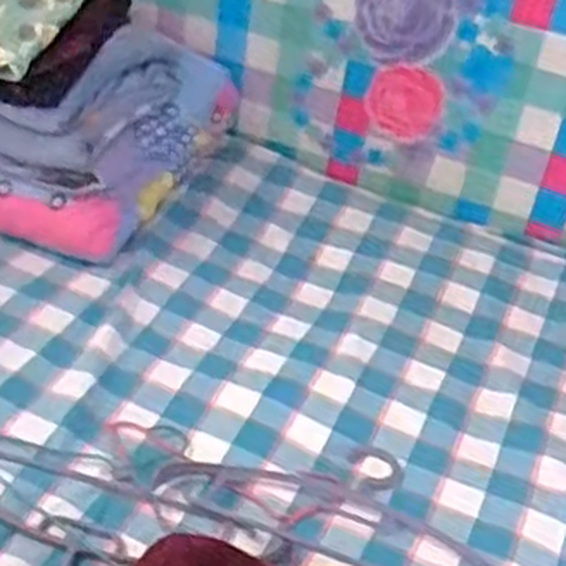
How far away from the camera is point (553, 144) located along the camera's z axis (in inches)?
57.53

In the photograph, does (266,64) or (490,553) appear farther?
(266,64)

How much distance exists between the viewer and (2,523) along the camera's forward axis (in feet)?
3.292

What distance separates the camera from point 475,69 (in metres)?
1.463

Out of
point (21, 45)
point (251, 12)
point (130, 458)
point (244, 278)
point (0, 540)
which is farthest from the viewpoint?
point (251, 12)

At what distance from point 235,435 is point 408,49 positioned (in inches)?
24.77

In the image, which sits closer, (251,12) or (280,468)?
(280,468)

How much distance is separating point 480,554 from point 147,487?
34.4 cm

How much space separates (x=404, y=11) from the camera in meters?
1.450

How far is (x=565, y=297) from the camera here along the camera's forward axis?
140.6 cm

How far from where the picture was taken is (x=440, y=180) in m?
1.554

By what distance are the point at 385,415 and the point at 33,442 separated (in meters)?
0.404

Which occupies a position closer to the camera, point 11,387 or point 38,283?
point 11,387

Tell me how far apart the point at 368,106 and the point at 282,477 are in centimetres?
63.7

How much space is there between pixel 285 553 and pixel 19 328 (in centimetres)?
43.9

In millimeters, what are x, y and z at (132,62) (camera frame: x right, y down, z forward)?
(-197, -284, 1369)

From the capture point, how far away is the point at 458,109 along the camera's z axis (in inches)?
59.01

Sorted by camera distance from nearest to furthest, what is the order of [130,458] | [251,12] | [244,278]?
[130,458] → [244,278] → [251,12]

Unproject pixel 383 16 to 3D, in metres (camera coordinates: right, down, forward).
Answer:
(0.134, -0.357, 1.461)

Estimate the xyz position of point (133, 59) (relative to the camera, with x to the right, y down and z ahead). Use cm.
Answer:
(-19.5, -28.8, 136.8)

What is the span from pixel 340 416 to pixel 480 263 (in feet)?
1.232

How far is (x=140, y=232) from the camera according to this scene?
140.7 centimetres

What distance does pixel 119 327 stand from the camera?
1.269 m
